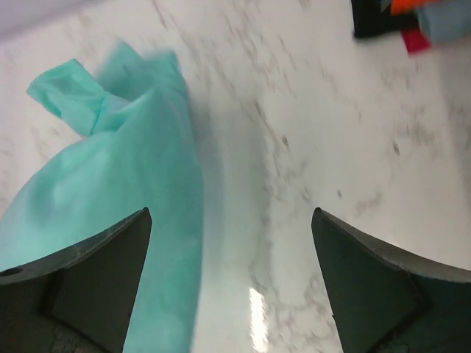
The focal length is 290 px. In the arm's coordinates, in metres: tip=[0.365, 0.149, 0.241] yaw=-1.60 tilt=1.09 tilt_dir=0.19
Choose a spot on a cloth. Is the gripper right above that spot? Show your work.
Cloth: at (373, 22)
Where the gripper would land: (304, 222)
Offset right in the image ≈ 0.097 m
Offset up in the image ≈ 0.224 m
Image right, in the arm's axes = (cos(yaw), sin(yaw)) = (cos(-1.60), sin(-1.60)) = (-0.029, -1.000)
Image up, in the arm's axes = (-sin(yaw), cos(yaw)) = (1.000, -0.029)
Move = offset right × image right + offset up × image up = 0.097 × (-0.029, -1.000) + 0.224 × (1.000, -0.029) = (0.221, -0.103) m
Target = tip + move = (0.365, 0.149) + (0.221, -0.103) = (0.586, 0.046) m
Distance to move = √(0.221² + (-0.103)²) = 0.244 m
Lined up (within 0.02 m)? 0.244 ≥ 0.02, so no
